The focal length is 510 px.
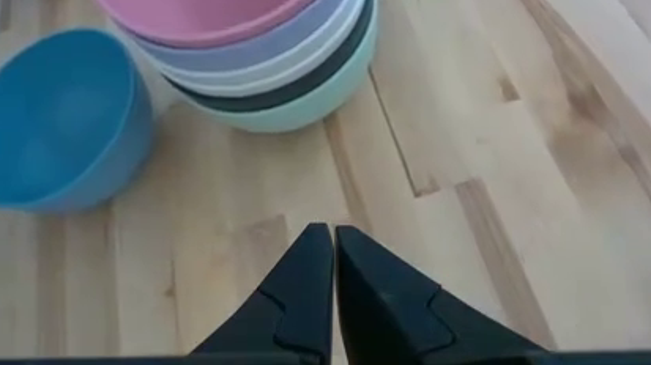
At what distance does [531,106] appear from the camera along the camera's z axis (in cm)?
34.0

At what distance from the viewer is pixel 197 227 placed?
0.366m

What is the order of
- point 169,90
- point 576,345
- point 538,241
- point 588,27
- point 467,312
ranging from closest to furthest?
point 467,312
point 576,345
point 538,241
point 588,27
point 169,90

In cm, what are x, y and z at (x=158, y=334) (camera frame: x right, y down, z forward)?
(-11.2, 10.2, 34.1)

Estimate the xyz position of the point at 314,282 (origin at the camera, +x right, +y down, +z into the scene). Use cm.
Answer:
(-0.2, 1.5, 7.8)

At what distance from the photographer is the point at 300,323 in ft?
0.215

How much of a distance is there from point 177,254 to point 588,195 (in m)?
0.269

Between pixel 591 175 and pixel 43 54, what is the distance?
0.404 m

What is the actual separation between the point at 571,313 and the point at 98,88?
1.228ft

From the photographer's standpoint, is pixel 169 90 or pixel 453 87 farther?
pixel 169 90

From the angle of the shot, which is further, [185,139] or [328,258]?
[185,139]

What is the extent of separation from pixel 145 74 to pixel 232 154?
0.415 ft

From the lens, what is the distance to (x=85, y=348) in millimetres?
350

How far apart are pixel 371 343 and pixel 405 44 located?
332 mm

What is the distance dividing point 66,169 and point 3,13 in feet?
0.842

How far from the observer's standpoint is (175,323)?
13.47 inches

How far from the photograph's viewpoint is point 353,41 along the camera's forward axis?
29.2 cm

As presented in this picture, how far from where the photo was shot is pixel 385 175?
34.6 centimetres

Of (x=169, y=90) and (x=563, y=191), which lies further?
(x=169, y=90)

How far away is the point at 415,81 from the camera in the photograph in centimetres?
36.9

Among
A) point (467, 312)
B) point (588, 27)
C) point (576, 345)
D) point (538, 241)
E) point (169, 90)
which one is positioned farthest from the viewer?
point (169, 90)

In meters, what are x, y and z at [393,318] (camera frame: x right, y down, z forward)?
(0.009, 0.018, 0.071)

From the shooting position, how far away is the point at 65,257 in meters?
0.385
